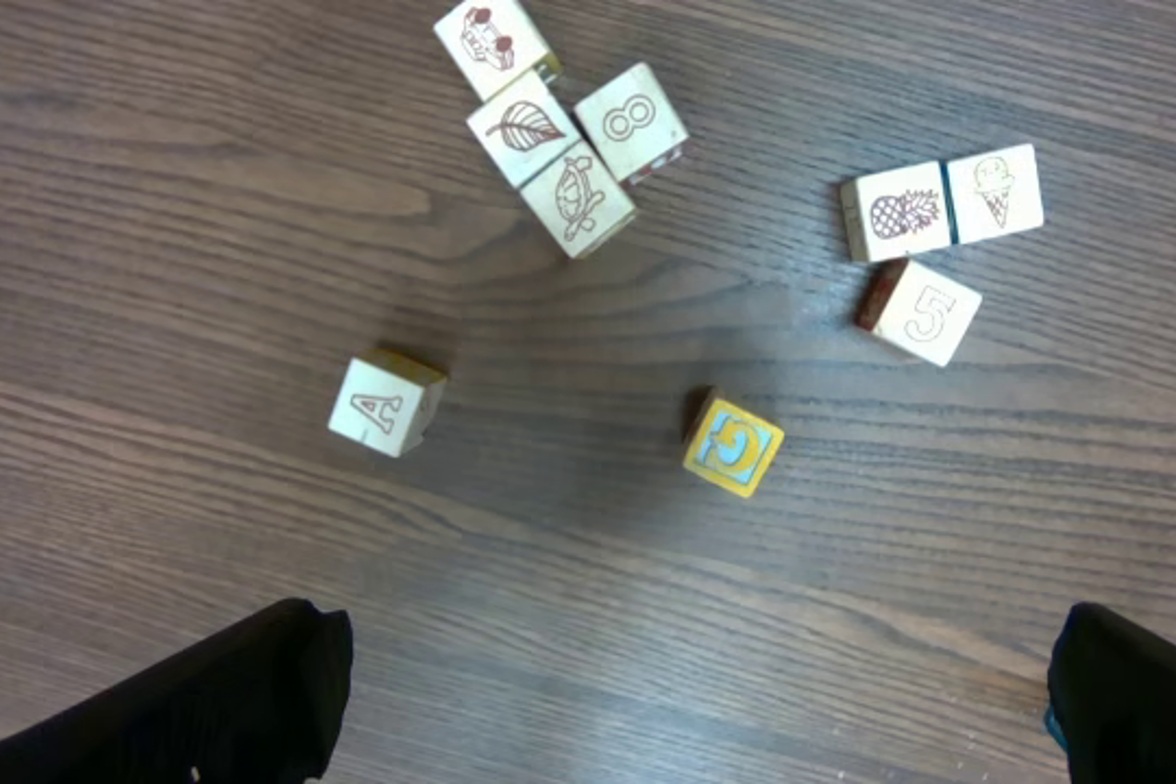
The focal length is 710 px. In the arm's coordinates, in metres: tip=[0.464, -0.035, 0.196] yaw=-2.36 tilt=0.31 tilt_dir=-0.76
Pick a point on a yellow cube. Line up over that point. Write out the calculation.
Yellow cube: pixel (737, 438)
Going straight down, the gripper lands at: (675, 403)
Error right in the image ≈ 0.023 m
Error up in the image ≈ -0.008 m
Image right, in the arm's axes = (cos(yaw), sin(yaw)) = (cos(-2.36), sin(-2.36)) = (-0.710, -0.704)
Image up, in the arm's axes = (-sin(yaw), cos(yaw)) = (0.704, -0.710)
Move = error right * image right + error up * image up = 0.023 * (-0.710, -0.704) + (-0.008) * (0.704, -0.710) = (-0.022, -0.011) m
Target = tip + move = (0.464, -0.035) + (-0.022, -0.011) = (0.442, -0.046) m
Length of the move = sqrt((-0.022)^2 + (-0.011)^2) = 0.025 m
Lined up already (within 0.02 m)? 0.025 >= 0.02, so no
